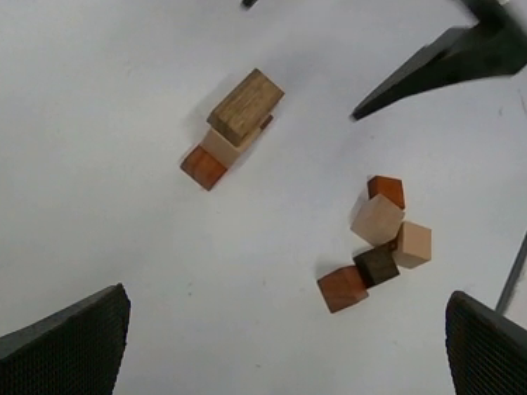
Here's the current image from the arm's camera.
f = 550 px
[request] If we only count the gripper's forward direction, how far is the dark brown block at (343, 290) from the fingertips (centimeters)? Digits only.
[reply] 16
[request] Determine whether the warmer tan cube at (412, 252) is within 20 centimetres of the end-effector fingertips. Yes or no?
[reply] no
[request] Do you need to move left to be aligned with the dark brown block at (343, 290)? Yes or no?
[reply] no
